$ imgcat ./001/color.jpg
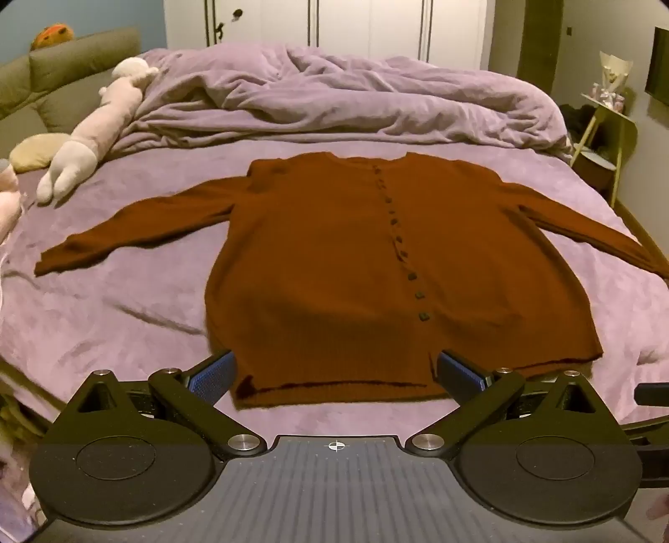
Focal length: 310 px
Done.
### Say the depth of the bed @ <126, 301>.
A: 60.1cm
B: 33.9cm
B

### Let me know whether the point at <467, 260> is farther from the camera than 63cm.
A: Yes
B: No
B

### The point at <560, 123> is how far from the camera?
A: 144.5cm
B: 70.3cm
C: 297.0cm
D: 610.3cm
B

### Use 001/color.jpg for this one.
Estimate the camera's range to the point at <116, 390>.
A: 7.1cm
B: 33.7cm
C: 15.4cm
A

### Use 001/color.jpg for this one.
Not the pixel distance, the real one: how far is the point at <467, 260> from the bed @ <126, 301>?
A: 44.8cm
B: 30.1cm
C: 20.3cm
A

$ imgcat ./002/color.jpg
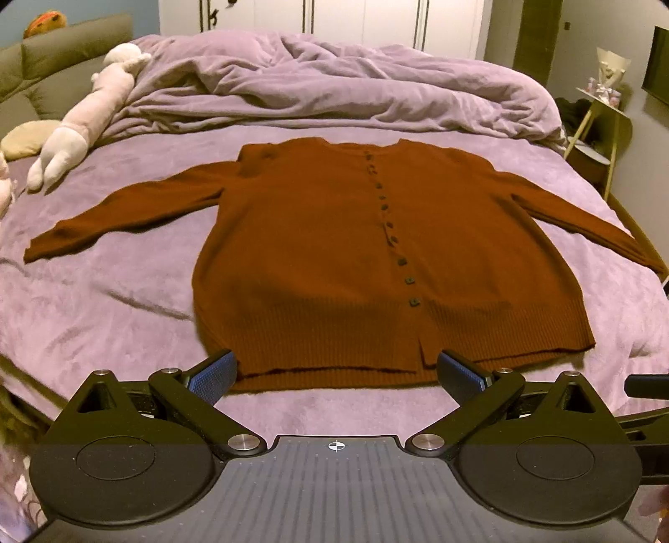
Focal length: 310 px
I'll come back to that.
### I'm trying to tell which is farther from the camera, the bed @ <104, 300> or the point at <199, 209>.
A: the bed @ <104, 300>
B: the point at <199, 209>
B

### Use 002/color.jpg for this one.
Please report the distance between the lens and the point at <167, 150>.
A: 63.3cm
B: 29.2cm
A

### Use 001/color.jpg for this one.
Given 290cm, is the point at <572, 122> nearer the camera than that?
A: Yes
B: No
A

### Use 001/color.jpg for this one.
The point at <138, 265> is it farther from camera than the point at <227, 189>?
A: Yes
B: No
B

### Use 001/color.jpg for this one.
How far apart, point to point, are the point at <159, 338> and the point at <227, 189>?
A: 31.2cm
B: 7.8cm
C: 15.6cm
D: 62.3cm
A

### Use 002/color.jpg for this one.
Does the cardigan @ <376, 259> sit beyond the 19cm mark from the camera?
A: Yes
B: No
A

